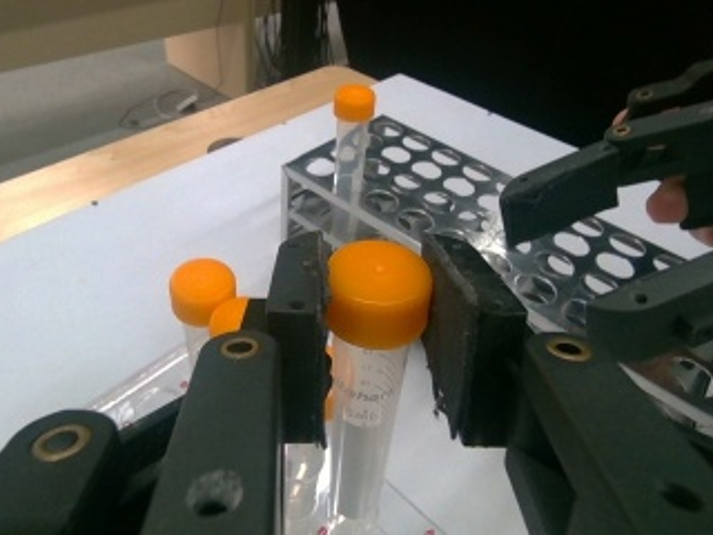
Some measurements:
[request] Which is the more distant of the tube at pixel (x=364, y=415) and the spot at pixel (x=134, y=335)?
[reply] spot at pixel (x=134, y=335)
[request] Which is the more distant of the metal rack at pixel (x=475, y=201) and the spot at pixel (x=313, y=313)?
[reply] metal rack at pixel (x=475, y=201)
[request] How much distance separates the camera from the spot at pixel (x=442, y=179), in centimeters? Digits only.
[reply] 29.6
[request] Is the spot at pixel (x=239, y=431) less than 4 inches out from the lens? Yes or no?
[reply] yes
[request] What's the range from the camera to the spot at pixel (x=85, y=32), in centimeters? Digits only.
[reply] 133.7
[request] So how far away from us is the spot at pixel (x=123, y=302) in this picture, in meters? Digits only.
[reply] 0.290
